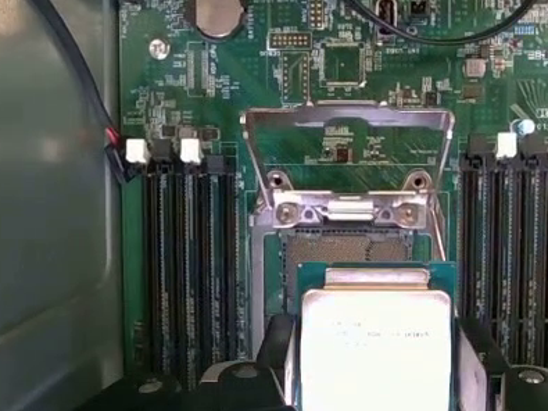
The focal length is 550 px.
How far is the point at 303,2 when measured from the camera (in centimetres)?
20.9

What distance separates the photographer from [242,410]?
0.316ft

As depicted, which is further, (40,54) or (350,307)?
(40,54)

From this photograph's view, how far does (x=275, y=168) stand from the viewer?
0.22 metres

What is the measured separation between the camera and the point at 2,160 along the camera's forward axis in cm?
15.9

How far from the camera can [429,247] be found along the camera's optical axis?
0.21 metres

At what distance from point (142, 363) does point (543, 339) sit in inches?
6.35

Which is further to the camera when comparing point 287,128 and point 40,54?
point 287,128

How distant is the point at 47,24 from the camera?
0.583 ft

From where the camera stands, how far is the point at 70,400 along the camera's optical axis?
201 mm

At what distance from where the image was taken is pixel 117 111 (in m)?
0.22

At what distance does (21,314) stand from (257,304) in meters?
0.09

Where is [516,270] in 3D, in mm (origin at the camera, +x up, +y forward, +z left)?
(-25, 204, -94)

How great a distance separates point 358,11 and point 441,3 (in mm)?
39

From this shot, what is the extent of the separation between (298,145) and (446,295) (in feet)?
0.31

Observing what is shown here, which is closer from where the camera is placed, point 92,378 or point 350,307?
point 350,307

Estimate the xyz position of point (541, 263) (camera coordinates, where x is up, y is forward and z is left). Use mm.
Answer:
(-22, 202, -103)

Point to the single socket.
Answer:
(362, 257)
